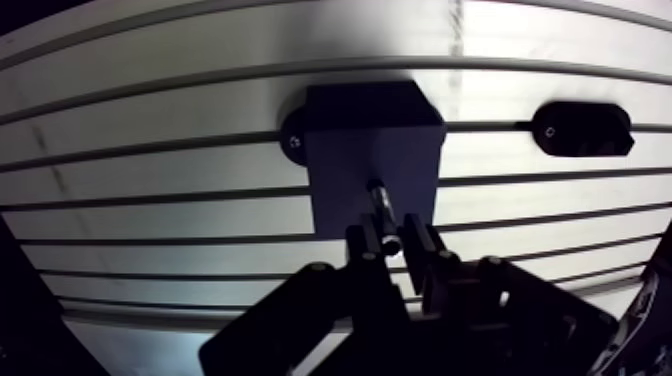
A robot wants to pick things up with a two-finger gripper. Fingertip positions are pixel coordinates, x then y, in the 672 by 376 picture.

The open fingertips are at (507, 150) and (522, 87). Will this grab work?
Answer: No

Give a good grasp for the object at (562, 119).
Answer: [[576, 161], [599, 87]]

